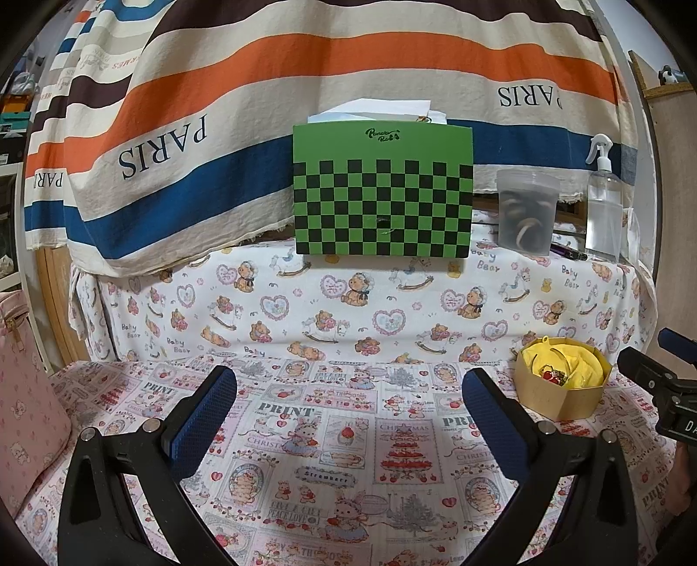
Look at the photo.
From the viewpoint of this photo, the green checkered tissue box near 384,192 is 235 mm away.
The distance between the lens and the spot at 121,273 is 289 mm.
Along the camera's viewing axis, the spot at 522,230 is 276 mm out.
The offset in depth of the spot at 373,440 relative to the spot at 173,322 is -126 mm.
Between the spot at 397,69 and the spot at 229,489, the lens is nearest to the spot at 229,489.
